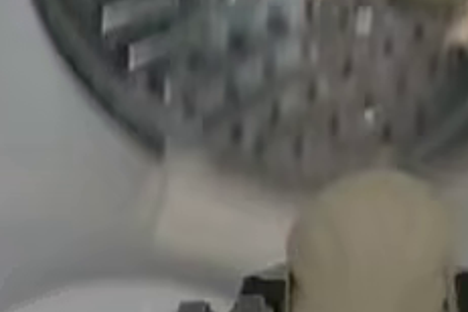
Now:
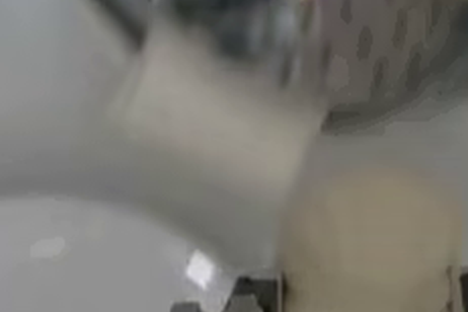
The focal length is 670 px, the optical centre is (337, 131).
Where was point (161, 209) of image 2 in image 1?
[196, 274]
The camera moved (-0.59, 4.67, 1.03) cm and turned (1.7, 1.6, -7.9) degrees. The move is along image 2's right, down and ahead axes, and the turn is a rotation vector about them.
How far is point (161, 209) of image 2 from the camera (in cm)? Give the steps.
Match in image 1: (196, 274)
Lens distortion: small
With the camera's turn undone = (196, 274) rotated by (-1.7, -1.6, 7.9) degrees = (155, 274)
Disparity in y = 274 − 209 = 65 px
Pixels from centre = 274 − 131 = 143 px
Depth = (focal length × move down − pixels from centre × move ahead) ÷ disparity = (670 × 4.67 − 143 × 1.03) ÷ 65 = (3128.9 − 147.29) ÷ 65 = 2981.61 ÷ 65 = 45.9 cm
